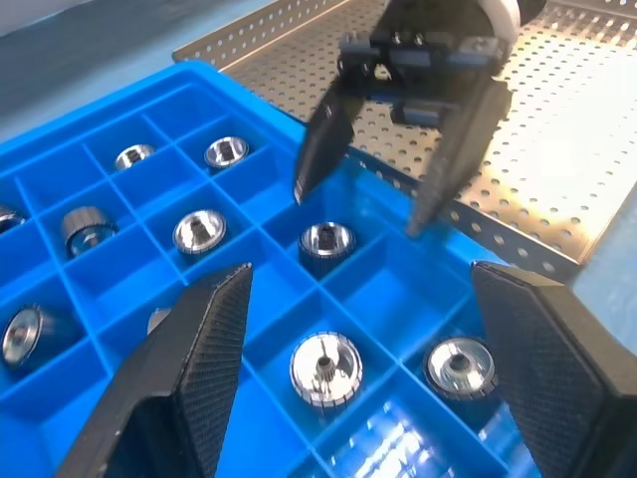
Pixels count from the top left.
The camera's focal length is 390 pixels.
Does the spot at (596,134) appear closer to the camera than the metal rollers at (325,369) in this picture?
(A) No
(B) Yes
(A)

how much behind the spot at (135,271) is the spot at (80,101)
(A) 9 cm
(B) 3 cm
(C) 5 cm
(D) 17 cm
(D)

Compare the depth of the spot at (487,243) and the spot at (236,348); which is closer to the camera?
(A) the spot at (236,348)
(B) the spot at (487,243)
(A)

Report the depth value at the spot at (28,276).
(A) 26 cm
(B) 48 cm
(A)

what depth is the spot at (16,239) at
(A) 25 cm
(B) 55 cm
(A)

